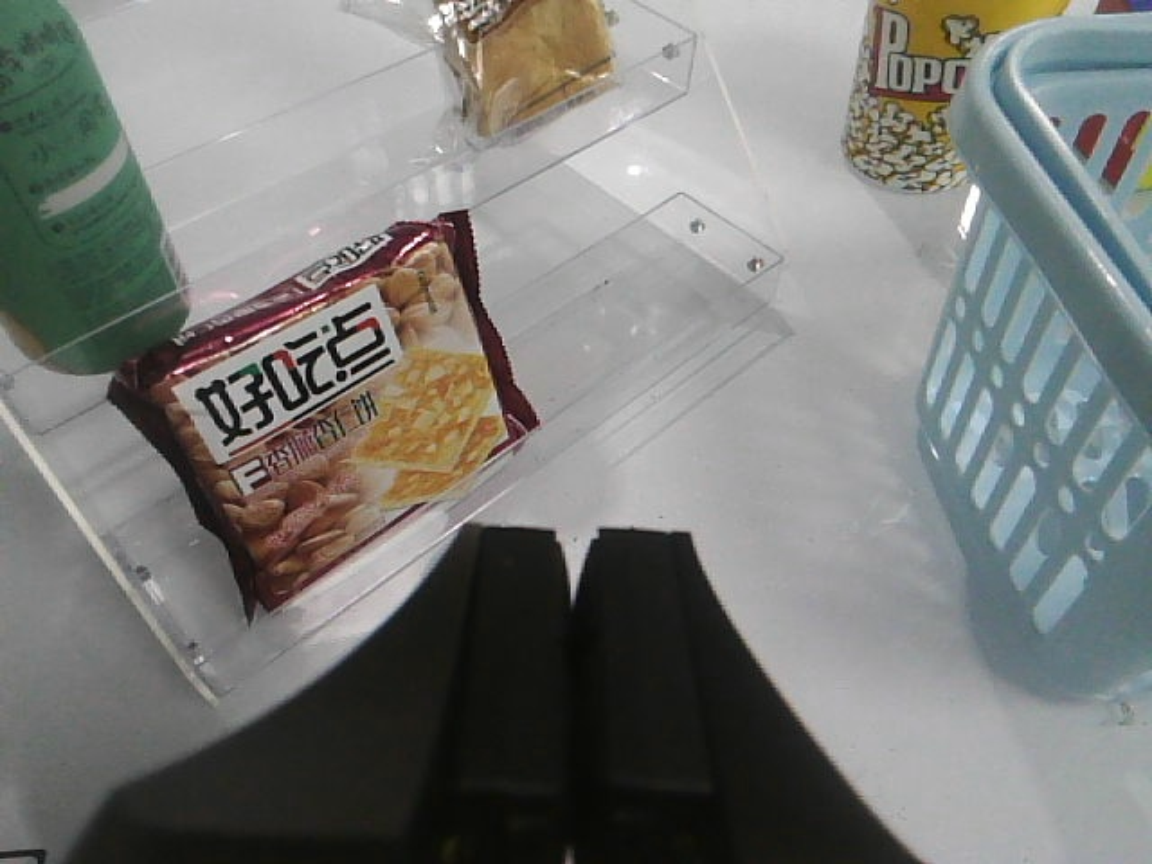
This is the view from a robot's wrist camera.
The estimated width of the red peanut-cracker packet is 13.6 centimetres.
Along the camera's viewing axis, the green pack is 28.0 centimetres out.
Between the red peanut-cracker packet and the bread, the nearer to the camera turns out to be the red peanut-cracker packet.
